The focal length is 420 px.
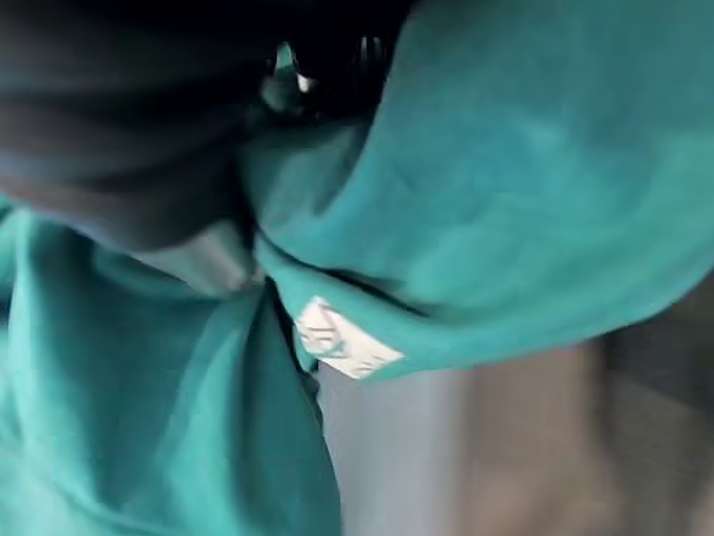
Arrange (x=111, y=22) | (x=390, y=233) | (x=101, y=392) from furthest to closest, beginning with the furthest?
(x=101, y=392), (x=390, y=233), (x=111, y=22)

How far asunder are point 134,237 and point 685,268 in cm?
8.9

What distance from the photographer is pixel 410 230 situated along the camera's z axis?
0.064 meters

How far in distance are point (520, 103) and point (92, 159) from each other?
5.7 centimetres

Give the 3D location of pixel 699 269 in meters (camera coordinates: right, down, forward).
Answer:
(0.052, 0.000, 0.061)

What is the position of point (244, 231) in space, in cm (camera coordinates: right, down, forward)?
(-2.2, -0.7, 8.4)

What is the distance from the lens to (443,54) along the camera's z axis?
5.5 cm

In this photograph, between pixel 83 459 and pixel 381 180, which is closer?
pixel 381 180

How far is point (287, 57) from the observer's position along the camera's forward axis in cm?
8.9

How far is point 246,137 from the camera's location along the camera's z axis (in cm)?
7.5

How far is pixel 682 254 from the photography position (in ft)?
0.192

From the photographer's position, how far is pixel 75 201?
0.066m

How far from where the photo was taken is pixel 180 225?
0.248 feet

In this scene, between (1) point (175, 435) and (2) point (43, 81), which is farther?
(1) point (175, 435)

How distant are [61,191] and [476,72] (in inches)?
2.42

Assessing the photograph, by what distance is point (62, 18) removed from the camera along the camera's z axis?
42 millimetres

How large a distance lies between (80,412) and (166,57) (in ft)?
0.248

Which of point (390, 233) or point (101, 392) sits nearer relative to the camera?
point (390, 233)

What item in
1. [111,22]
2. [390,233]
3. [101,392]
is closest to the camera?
[111,22]

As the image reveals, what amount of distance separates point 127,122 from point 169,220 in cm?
2.2

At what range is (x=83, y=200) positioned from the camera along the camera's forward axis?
0.216ft

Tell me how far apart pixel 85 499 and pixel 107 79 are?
0.085 metres

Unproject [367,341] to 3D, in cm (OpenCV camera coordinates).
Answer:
(0.2, 1.4, 8.1)
